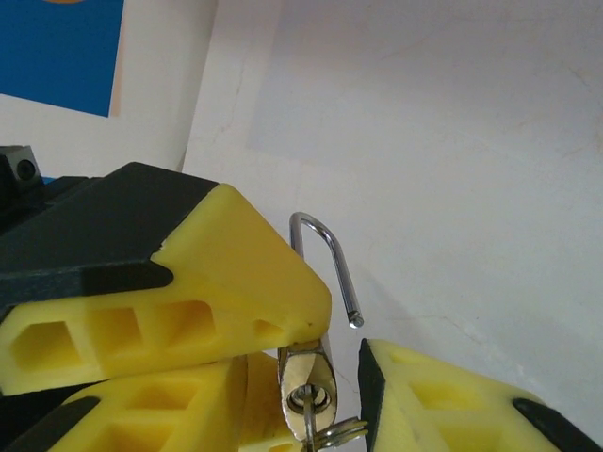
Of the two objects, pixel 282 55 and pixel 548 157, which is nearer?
pixel 548 157

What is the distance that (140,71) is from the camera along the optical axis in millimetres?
605

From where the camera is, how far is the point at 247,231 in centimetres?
8.0

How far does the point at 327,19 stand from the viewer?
282mm

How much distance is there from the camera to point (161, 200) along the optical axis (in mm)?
79

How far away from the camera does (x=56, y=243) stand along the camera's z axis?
0.064 meters

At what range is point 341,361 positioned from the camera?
22.5 centimetres

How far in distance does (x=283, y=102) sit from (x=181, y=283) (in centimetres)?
29.7

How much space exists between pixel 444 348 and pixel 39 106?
26.11 inches

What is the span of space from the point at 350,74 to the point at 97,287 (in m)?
0.228

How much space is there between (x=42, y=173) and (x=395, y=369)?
70.8cm

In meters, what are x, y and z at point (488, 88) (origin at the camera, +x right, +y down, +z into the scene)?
(0.082, -0.059, 0.159)

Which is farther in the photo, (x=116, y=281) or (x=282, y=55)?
(x=282, y=55)

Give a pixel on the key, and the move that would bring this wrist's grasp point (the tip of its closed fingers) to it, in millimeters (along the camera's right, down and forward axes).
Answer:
[307, 382], offset (0, -1, -16)

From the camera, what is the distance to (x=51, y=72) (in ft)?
1.824

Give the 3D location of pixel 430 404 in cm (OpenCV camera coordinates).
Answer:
(2.6, 3.5, 7.2)

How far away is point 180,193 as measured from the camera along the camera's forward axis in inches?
3.26

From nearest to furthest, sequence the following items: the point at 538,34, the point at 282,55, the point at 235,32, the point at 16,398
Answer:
the point at 16,398 < the point at 538,34 < the point at 282,55 < the point at 235,32
